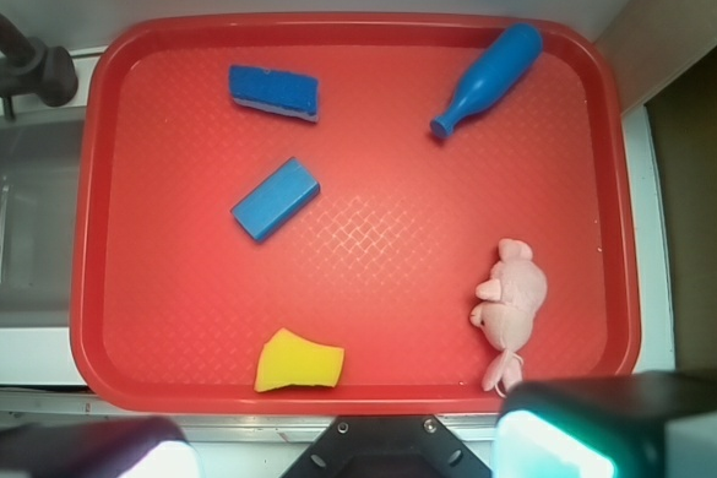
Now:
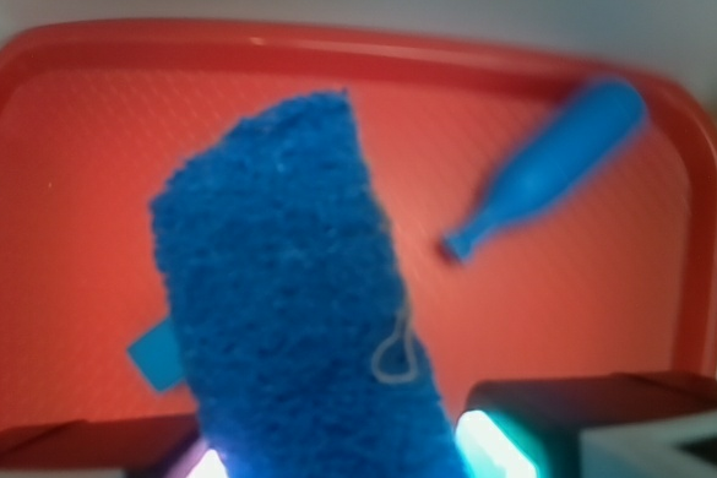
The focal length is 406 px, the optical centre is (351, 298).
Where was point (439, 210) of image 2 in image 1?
[427, 114]
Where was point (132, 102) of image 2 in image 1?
[221, 66]
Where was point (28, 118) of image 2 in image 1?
[145, 80]
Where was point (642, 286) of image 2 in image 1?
[566, 150]
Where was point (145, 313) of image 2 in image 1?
[239, 197]
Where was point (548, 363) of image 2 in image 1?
[513, 204]
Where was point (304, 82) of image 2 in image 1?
[333, 47]
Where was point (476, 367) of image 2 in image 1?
[466, 210]
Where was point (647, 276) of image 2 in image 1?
[568, 144]
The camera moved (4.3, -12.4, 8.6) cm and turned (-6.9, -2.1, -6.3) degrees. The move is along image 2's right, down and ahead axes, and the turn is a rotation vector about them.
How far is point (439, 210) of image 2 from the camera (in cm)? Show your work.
Same point in image 1: (427, 114)
Lens distortion: small
With the camera's turn undone = (427, 114) rotated by (6.9, 2.1, 6.3) degrees = (472, 61)
Parallax in y = 61 - 210 = -149 px
Pixels from centre = 61 - 298 = -237 px
Depth = (focal length * move down - pixels from centre * move ahead) / parallax = (406 * (-12.4) - (-237) * 8.6) / (-149) = (-5034.4 - (-2038.2)) / (-149) = -2996.2 / (-149) = 20.1 cm
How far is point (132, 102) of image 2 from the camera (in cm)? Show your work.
Same point in image 1: (221, 66)
Lens distortion: too large to triangulate
Depth: about 19.5 cm
